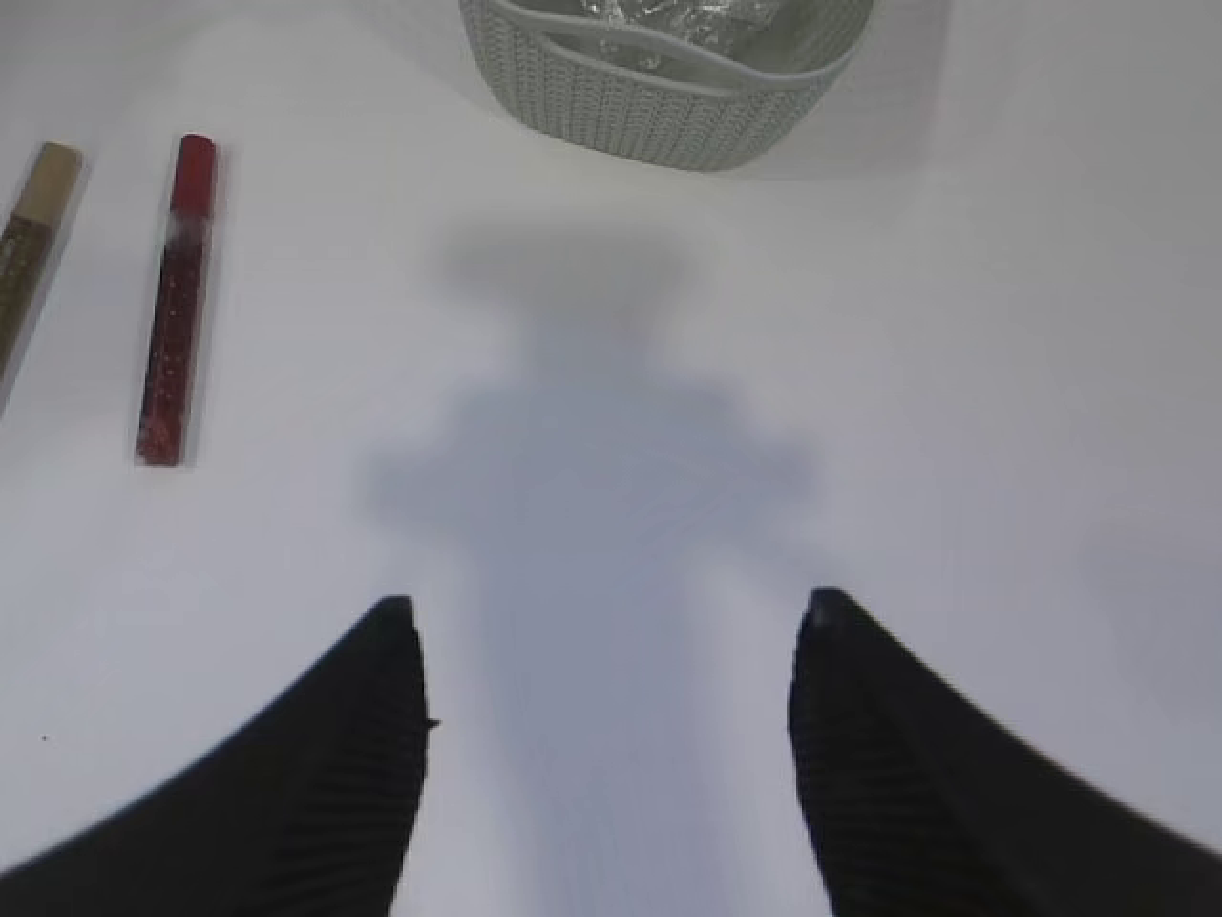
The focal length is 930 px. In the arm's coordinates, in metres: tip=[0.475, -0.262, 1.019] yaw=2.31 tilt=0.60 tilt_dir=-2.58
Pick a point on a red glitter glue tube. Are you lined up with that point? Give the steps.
Red glitter glue tube: at (184, 256)
Spot straight below the gripper: (518, 594)
Offset right in the picture ≈ -0.127 m
Offset up in the picture ≈ 0.128 m
Picture right, in the arm's axes = (cos(yaw), sin(yaw)) = (cos(2.31), sin(2.31)) = (-0.674, 0.739)
Picture up, in the arm's axes = (-sin(yaw), cos(yaw)) = (-0.739, -0.674)
Move = offset right · picture right + offset up · picture up = -0.127 · (-0.674, 0.739) + 0.128 · (-0.739, -0.674) = (-0.009, -0.180) m
New position = tip + move = (0.475, -0.262) + (-0.009, -0.180) = (0.466, -0.442) m
Distance to move = √((-0.009)² + (-0.180)²) = 0.180 m
Lined up (within 0.02 m)? 0.180 ≥ 0.02, so no
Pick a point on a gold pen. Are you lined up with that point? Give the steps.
Gold pen: at (27, 239)
Spot straight below the gripper: (518, 594)
Offset right in the picture ≈ -0.182 m
Offset up in the picture ≈ 0.132 m
Picture right, in the arm's axes = (cos(yaw), sin(yaw)) = (cos(2.31), sin(2.31)) = (-0.674, 0.739)
Picture up, in the arm's axes = (-sin(yaw), cos(yaw)) = (-0.739, -0.674)
Move = offset right · picture right + offset up · picture up = -0.182 · (-0.674, 0.739) + 0.132 · (-0.739, -0.674) = (0.025, -0.223) m
New position = tip + move = (0.475, -0.262) + (0.025, -0.223) = (0.500, -0.485) m
Distance to move = √(0.025² + (-0.223)²) = 0.224 m
Lined up (within 0.02 m)? 0.224 ≥ 0.02, so no
